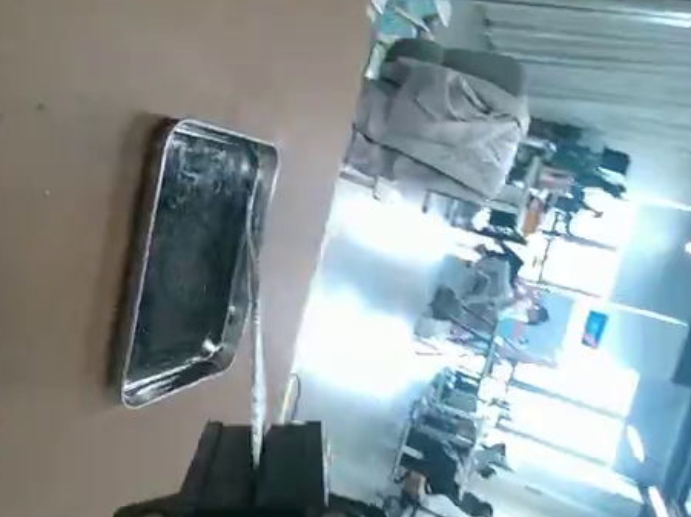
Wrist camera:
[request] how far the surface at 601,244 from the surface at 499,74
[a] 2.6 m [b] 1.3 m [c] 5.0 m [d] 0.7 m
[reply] c
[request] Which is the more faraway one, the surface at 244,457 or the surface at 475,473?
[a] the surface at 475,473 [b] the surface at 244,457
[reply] a
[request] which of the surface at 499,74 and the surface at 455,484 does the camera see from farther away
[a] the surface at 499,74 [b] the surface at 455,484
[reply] b
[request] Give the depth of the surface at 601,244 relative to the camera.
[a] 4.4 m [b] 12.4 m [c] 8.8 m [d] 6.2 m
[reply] d
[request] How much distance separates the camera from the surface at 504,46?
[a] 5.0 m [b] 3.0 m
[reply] a
